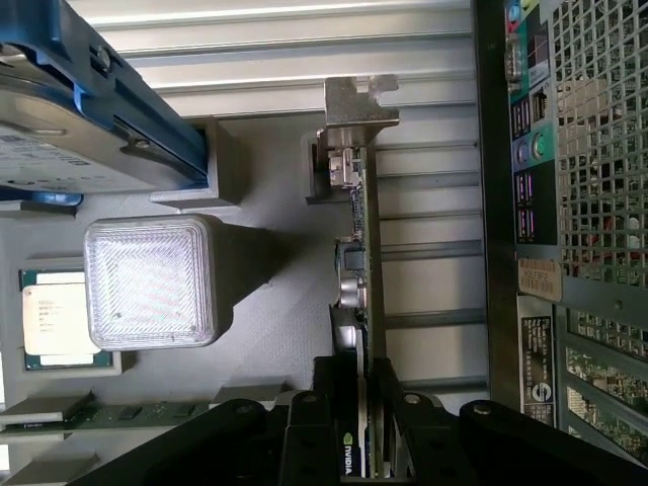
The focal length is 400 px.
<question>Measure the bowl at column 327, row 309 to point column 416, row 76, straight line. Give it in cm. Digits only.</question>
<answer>can't see any bowl</answer>
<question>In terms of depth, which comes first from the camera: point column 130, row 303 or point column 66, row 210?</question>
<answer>point column 130, row 303</answer>
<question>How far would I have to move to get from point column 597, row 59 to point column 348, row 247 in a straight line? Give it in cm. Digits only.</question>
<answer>11.4</answer>
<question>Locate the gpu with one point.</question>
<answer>column 361, row 263</answer>
